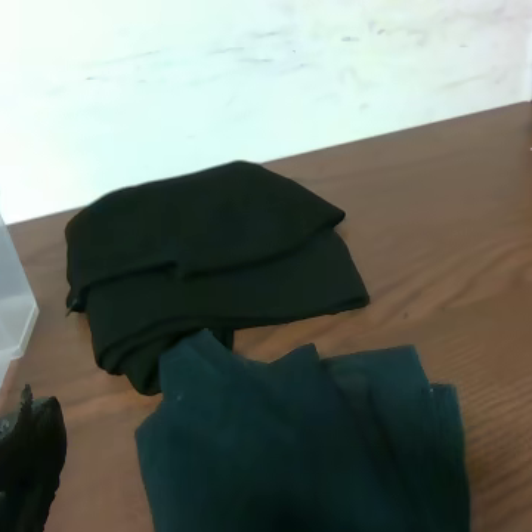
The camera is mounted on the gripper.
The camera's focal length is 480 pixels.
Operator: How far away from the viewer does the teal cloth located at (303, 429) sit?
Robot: Around 24.2 cm.
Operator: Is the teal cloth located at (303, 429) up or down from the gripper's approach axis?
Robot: Move the gripper down.
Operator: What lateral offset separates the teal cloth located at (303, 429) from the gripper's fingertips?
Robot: Probably 0.2 cm right.
